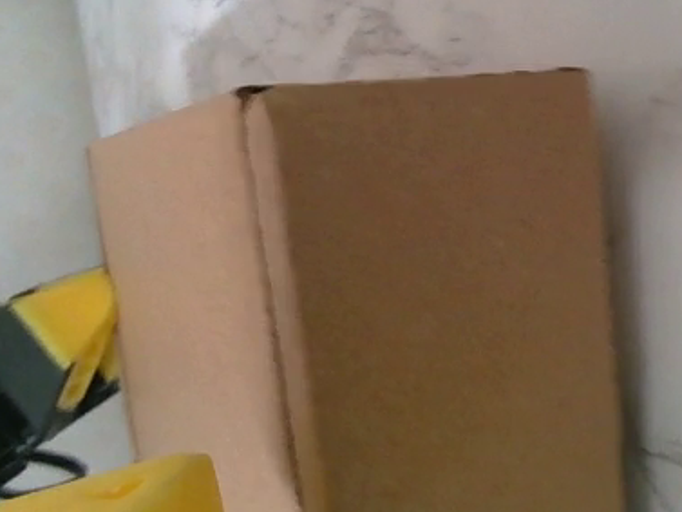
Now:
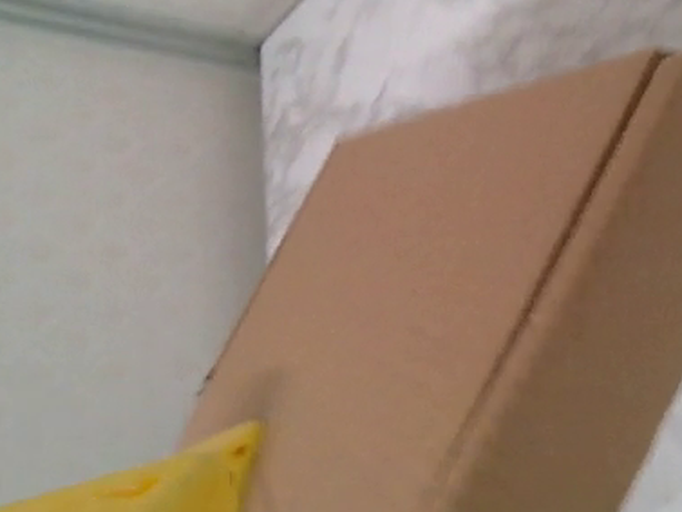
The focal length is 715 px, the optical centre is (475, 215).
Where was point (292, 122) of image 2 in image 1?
[97, 62]
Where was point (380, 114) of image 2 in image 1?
[143, 95]
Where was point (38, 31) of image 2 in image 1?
out of view
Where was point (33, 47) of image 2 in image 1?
out of view
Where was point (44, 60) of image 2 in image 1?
out of view
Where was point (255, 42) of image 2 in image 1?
out of view
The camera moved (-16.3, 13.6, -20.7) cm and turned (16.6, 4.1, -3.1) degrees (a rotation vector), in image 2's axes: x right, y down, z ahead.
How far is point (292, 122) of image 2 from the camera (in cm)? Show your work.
Same point in image 1: (97, 62)
Lens distortion: small
With the camera's turn undone = (97, 62) rotated by (-16.6, -4.1, 3.1) degrees = (42, 248)
Disparity in x = 42 - 292 = -250 px
Pixels from centre = 42 - 475 = -433 px
Depth = (focal length * move right - pixels from centre * move ahead) / disparity = (715 * (-16.3) - (-433) * (-20.7)) / (-250) = (-11654.5 - 8963.1) / (-250) = -20617.6 / (-250) = 82.5 cm
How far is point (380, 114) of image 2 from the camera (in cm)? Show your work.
Same point in image 1: (143, 95)
Lens distortion: small
With the camera's turn undone = (143, 95) rotated by (-16.6, -4.1, 3.1) degrees = (84, 283)
Disparity in x = 84 - 380 = -296 px
Pixels from centre = 84 - 475 = -391 px
Depth = (focal length * move right - pixels from centre * move ahead) / disparity = (715 * (-16.3) - (-391) * (-20.7)) / (-296) = (-11654.5 - 8093.7) / (-296) = -19748.2 / (-296) = 66.7 cm
